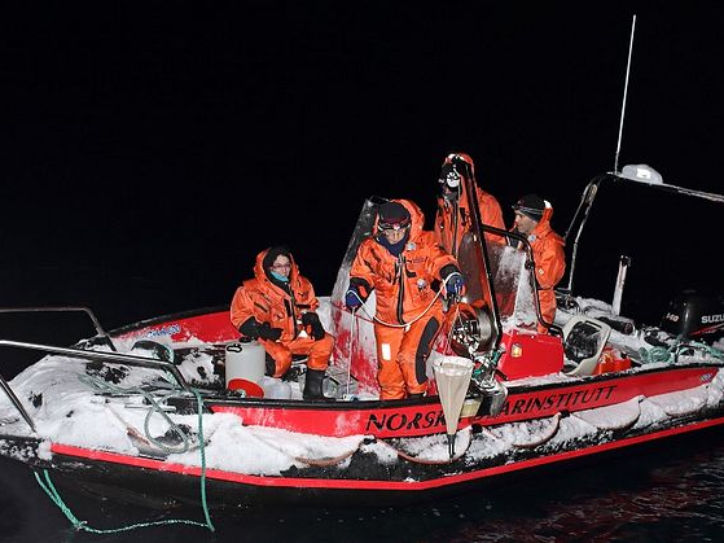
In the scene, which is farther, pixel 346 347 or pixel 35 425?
pixel 346 347

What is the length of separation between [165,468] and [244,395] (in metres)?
0.77

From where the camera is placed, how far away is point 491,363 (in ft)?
19.4

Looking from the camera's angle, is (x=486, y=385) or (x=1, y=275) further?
(x=1, y=275)

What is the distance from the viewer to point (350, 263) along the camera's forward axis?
6865 millimetres

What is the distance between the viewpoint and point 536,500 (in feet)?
21.1

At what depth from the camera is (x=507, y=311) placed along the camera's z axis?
6686 mm

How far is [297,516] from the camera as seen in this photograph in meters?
5.85

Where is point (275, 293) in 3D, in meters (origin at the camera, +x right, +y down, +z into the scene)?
(-0.57, 0.15, 6.44)

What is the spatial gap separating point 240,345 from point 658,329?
3580mm

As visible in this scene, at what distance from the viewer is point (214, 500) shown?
18.1ft

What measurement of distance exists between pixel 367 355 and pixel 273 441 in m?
1.29

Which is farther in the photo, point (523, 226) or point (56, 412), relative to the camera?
point (523, 226)

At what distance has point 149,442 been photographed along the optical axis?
5.29 metres

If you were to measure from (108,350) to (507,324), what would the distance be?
2.64m

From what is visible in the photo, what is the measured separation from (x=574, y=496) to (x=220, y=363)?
2.55 metres

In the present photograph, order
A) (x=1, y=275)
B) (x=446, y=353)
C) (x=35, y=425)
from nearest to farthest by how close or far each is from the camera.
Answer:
1. (x=35, y=425)
2. (x=446, y=353)
3. (x=1, y=275)

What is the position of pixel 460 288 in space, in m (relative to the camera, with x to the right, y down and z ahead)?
(0.59, 0.10, 5.86)

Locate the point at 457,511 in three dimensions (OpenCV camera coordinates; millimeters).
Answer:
(606, 1514, 6148)

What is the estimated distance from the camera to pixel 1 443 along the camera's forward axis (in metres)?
5.17

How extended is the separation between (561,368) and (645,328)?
59.6 inches

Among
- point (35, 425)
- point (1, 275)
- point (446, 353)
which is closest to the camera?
point (35, 425)

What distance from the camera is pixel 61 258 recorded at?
37.3 feet
